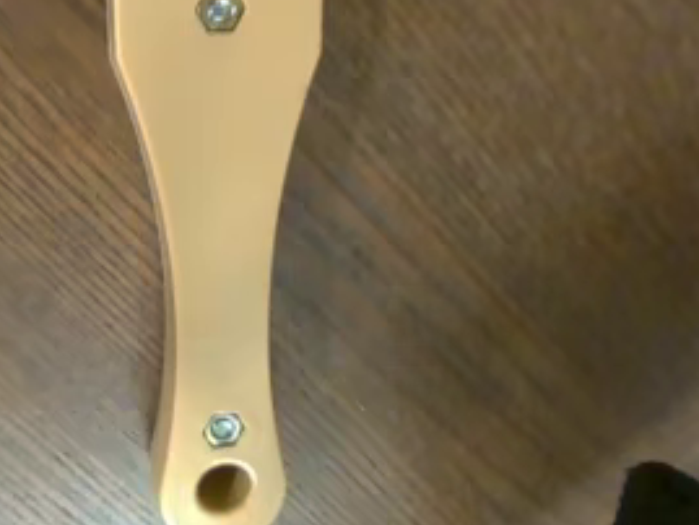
Looking through the camera, the point at 448,380 is about nineteen centimetres away.
The point at 658,63 lies at roughly eighteen centimetres from the camera.
The 3D distance between the point at 448,380 and the point at 645,84 comes to seven centimetres.
